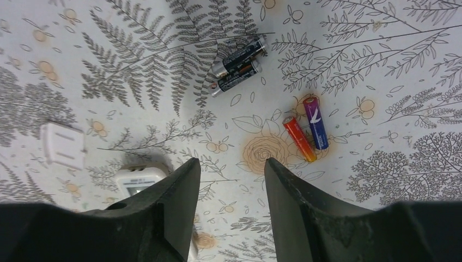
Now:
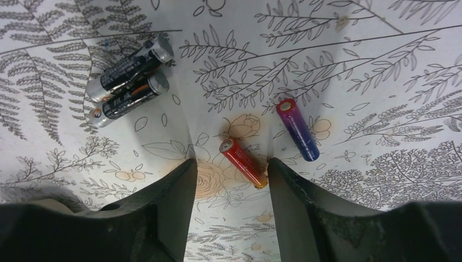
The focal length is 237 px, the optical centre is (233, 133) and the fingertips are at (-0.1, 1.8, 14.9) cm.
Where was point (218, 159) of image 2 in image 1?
[285, 134]
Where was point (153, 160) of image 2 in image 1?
[237, 132]
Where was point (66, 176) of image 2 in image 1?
[172, 145]
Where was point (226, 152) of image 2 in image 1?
[288, 128]
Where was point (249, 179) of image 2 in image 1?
[305, 157]
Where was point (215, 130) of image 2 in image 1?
[286, 106]
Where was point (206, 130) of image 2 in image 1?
[280, 106]
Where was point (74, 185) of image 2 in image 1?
[174, 154]
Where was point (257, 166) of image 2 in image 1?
[316, 142]
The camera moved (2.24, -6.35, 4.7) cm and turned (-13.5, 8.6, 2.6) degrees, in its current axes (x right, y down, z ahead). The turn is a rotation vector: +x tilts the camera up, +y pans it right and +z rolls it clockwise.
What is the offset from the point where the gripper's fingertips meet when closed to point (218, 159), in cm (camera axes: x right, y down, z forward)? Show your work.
Match in image 1: (285, 134)
Lens distortion: small
Corrected for the turn = (285, 134) rotated by (13.5, -8.6, -2.6) degrees = (248, 76)
Disparity in y = 76 - 159 = -83 px
Pixels from centre = 76 - 133 = -57 px
Depth = (focal length * move down - pixels from centre * move ahead) / disparity = (237 * (-6.35) - (-57) * 4.7) / (-83) = (-1504.95 - (-267.9)) / (-83) = -1237.05 / (-83) = 14.9 cm
Right of the camera = (x - centre x) * depth / focal length = (218 - 233) * 14.9 / 237 = -0.9 cm
Down from the camera = (y - centre y) * depth / focal length = (159 - 133) * 14.9 / 237 = 1.6 cm
From the fingertips = (right, down, depth) - fingertips = (-0.9, 1.6, 14.9) - (-0.1, 1.8, 14.9) = (-0.8, -0.2, 0.0) cm
Would the fingertips close on that exact spot? yes
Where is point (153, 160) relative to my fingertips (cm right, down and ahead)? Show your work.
Match in image 1: (237, 132)
Lens distortion: small
Corrected for the turn = (237, 132) rotated by (13.5, -8.6, -2.6) degrees = (199, 75)
Disparity in y = 75 - 160 = -85 px
Pixels from centre = 75 - 133 = -58 px
Depth = (focal length * move down - pixels from centre * move ahead) / disparity = (237 * (-6.35) - (-58) * 4.7) / (-85) = (-1504.95 - (-272.6)) / (-85) = -1232.35 / (-85) = 14.5 cm
Right of the camera = (x - centre x) * depth / focal length = (153 - 233) * 14.5 / 237 = -4.9 cm
Down from the camera = (y - centre y) * depth / focal length = (160 - 133) * 14.5 / 237 = 1.7 cm
From the fingertips = (right, down, depth) - fingertips = (-4.9, 1.7, 14.5) - (-0.1, 1.8, 14.9) = (-4.8, -0.1, -0.4) cm
Would the fingertips close on that exact spot? maybe
